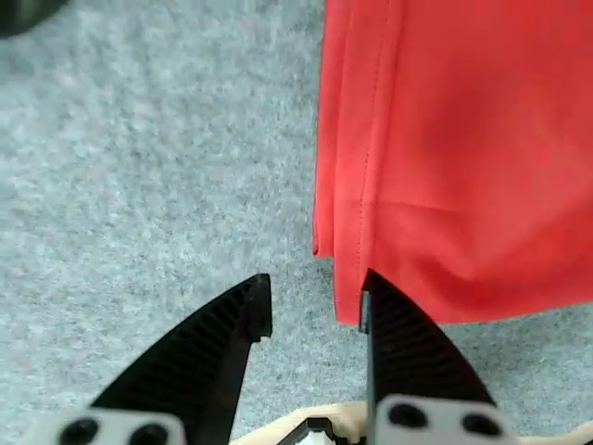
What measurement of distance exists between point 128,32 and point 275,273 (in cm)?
11.4

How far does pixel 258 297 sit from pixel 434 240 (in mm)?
88

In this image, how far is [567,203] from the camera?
6.75 inches

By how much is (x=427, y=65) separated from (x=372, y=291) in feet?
0.269

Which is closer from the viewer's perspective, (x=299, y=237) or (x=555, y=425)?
(x=299, y=237)

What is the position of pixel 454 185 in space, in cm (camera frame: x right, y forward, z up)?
(6.8, 17.1, 1.4)

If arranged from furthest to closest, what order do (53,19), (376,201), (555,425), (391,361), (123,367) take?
(555,425) > (123,367) > (376,201) > (53,19) > (391,361)

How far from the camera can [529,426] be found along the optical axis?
0.914 ft

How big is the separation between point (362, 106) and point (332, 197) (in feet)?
0.125

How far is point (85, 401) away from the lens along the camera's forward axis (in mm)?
244

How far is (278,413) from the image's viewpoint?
0.255 meters

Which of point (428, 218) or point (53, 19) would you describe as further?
point (428, 218)

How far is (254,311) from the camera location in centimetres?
12.1

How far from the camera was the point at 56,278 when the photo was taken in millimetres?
193

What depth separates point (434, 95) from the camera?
152mm

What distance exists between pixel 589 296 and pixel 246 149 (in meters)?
0.157

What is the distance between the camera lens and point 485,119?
0.159 meters

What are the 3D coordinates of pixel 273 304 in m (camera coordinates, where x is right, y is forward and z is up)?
(-0.006, 0.208, -0.042)

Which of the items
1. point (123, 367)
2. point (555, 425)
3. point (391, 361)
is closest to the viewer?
point (391, 361)

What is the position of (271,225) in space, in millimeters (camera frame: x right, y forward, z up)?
(-7, 183, -3)

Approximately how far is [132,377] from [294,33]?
0.114 metres

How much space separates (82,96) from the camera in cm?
14.9
